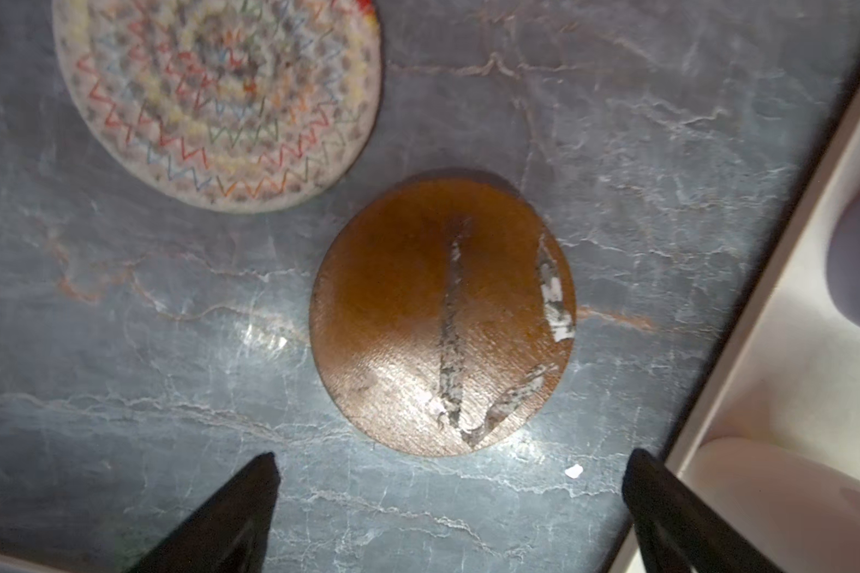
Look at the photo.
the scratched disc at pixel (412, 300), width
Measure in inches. Approx. 4.3 inches
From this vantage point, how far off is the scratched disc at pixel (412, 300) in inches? Approx. 5.8 inches
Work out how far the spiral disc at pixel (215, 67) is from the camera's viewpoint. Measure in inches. Approx. 5.1 inches
